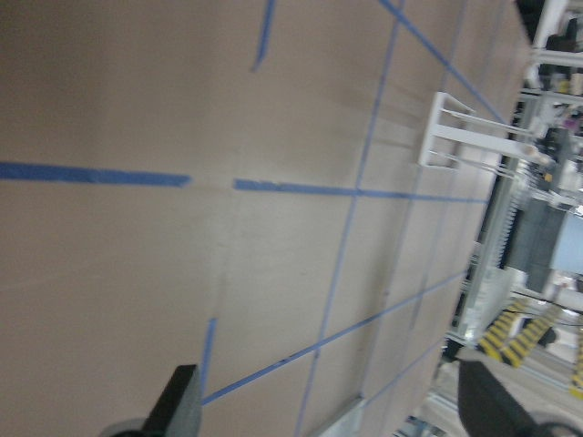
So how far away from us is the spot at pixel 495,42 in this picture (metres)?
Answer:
0.933 m
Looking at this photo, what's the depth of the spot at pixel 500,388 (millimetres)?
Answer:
124 mm
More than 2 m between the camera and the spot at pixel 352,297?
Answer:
no
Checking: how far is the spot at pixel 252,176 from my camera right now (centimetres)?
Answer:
41.8 cm
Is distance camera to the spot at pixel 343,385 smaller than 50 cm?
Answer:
no
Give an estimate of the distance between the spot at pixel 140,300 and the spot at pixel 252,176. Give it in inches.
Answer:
6.1 in
